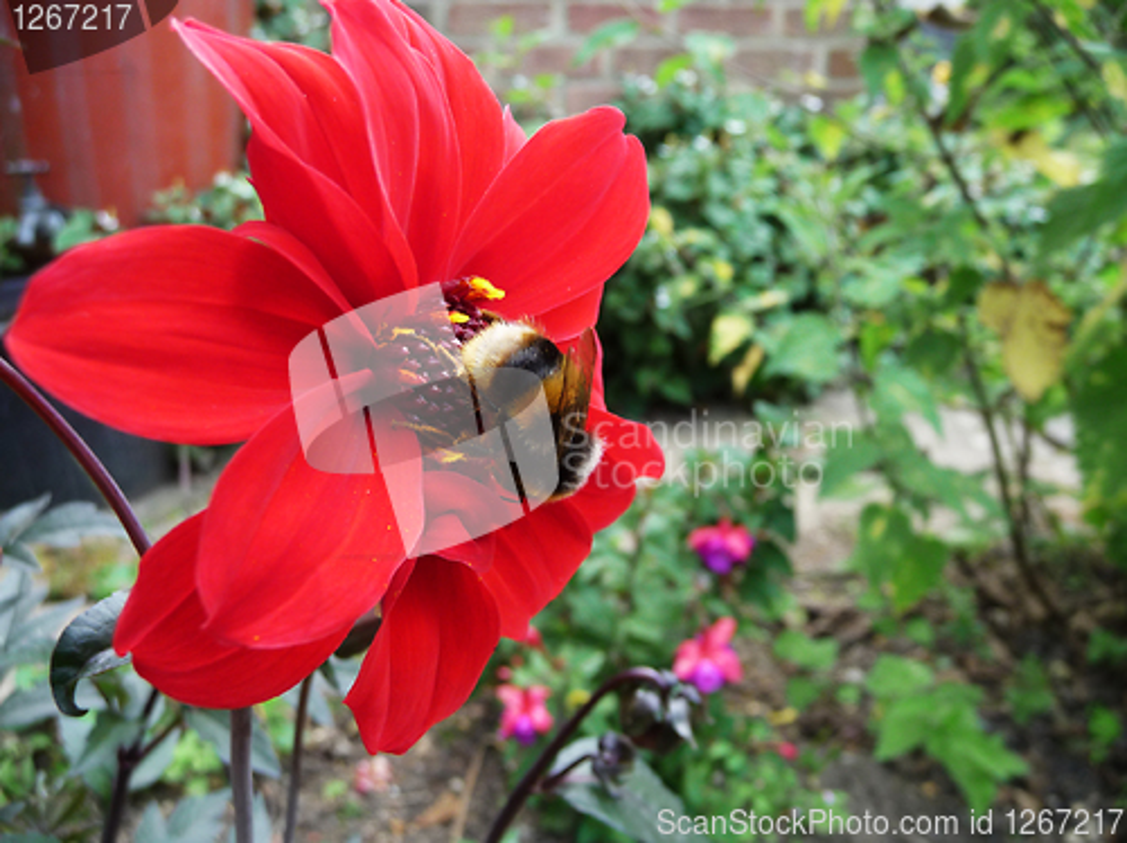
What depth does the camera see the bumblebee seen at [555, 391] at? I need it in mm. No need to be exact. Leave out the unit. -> 119
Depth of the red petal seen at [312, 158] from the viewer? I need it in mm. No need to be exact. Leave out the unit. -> 113
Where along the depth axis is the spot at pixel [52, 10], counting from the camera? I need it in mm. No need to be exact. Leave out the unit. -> 115
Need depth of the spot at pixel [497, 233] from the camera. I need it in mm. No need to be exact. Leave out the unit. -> 121
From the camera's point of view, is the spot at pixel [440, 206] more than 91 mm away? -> Yep.
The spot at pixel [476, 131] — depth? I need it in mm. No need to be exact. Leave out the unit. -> 125
